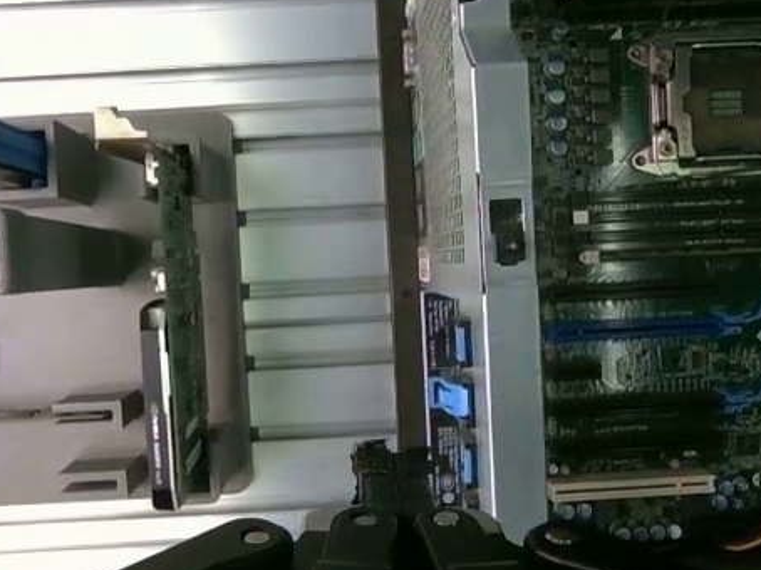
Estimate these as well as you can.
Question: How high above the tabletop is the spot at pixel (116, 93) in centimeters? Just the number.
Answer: 0.0

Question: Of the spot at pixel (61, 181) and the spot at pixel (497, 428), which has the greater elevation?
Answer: spot at pixel (497, 428)

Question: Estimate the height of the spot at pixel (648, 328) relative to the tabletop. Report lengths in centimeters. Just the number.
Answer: 1.7

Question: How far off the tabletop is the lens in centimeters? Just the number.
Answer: 36.1

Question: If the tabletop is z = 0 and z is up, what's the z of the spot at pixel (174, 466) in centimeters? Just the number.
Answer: 7.8

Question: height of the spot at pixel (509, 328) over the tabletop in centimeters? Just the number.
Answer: 16.5

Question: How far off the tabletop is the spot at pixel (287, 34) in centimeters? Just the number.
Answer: 0.0

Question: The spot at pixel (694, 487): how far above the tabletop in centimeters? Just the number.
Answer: 2.6

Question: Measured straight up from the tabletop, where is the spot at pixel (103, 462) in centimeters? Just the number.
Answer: 1.7

